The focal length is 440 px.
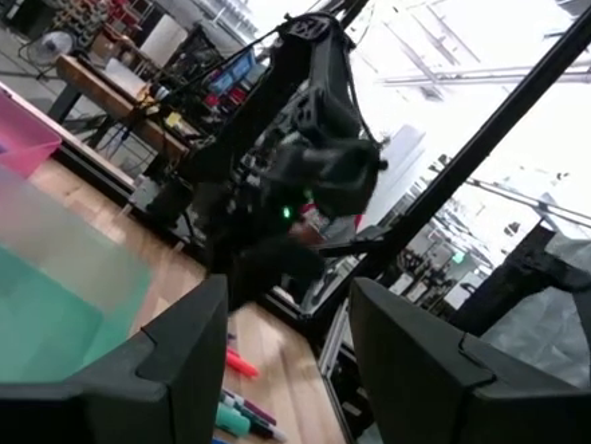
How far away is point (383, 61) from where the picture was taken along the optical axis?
5.027 m

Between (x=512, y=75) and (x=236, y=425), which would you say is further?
(x=512, y=75)

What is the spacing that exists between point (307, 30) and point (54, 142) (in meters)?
0.384

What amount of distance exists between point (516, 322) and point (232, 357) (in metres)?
2.315

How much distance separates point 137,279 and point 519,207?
4.834 meters

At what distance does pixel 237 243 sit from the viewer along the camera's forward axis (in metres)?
0.472

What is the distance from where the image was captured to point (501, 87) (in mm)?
4398

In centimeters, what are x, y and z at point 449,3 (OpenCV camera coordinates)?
(137.7, -196.7, 403.2)

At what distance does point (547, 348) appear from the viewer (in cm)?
223.5

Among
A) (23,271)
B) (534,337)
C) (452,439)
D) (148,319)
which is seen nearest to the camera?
(452,439)

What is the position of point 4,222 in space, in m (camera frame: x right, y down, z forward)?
(-0.284, 0.000, 0.398)

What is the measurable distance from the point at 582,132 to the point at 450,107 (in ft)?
4.525

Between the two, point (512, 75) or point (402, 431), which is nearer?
point (402, 431)

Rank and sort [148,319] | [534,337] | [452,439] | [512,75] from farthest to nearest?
[512,75] → [534,337] → [148,319] → [452,439]

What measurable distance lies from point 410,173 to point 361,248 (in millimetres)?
4061

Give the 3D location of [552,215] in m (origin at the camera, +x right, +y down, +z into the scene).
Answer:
(2.433, -0.063, 4.333)

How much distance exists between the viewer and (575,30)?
756 millimetres

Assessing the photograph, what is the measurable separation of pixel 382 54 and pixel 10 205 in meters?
5.142

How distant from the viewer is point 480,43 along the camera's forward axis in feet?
13.650

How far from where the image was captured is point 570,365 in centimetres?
216.9

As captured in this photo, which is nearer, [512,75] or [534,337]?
[534,337]

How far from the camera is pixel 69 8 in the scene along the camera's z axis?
4.657m

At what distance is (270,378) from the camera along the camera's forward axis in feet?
1.923
